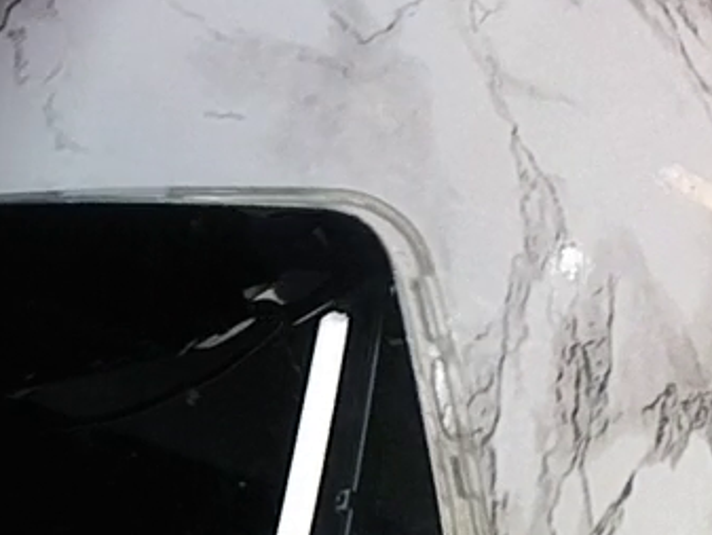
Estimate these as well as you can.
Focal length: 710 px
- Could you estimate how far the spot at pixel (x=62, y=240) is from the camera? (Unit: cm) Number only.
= 11.0
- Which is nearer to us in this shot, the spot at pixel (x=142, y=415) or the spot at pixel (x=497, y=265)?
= spot at pixel (x=142, y=415)
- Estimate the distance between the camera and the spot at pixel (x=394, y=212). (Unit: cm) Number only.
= 14.1
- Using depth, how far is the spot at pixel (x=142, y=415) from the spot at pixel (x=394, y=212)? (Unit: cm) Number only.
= 6.5
